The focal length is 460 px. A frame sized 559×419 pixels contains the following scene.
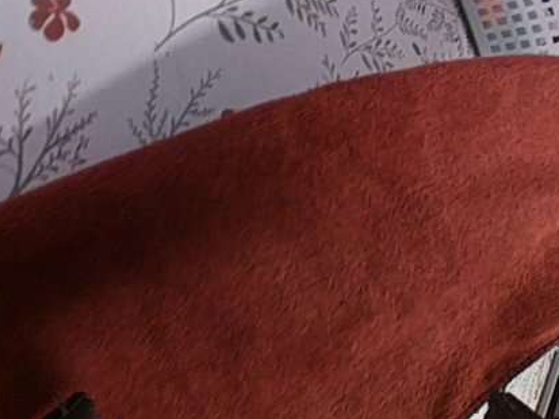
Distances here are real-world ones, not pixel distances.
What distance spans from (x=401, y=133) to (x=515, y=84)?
0.059 metres

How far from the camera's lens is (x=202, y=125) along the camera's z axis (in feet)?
0.493

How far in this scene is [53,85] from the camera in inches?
4.49

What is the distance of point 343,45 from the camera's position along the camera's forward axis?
20.9cm

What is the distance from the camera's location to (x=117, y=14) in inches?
5.05

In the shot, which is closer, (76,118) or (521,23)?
(76,118)

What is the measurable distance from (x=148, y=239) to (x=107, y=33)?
0.064m

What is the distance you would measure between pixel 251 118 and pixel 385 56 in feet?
0.414

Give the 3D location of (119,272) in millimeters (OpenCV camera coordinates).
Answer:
(-41, 16, 114)

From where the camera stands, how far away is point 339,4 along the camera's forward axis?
211 millimetres

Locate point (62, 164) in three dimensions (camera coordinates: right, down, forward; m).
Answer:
(-0.059, -0.012, 0.116)

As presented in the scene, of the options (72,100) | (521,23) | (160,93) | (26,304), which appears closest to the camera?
(26,304)

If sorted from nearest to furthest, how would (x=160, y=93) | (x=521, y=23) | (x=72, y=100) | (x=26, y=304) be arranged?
(x=26, y=304)
(x=72, y=100)
(x=160, y=93)
(x=521, y=23)

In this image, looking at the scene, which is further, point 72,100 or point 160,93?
point 160,93

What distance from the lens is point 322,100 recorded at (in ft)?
0.500

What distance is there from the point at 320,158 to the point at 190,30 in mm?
63

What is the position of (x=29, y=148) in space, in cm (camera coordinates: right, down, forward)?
(-6.6, -1.6, 10.9)

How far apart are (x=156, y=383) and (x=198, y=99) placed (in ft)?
0.296

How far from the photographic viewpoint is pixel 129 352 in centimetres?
11.3

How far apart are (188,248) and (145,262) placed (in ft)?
0.047

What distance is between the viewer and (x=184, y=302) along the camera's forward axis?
12.6 cm

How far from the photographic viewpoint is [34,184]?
0.360 feet

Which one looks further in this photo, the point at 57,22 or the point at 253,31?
the point at 253,31
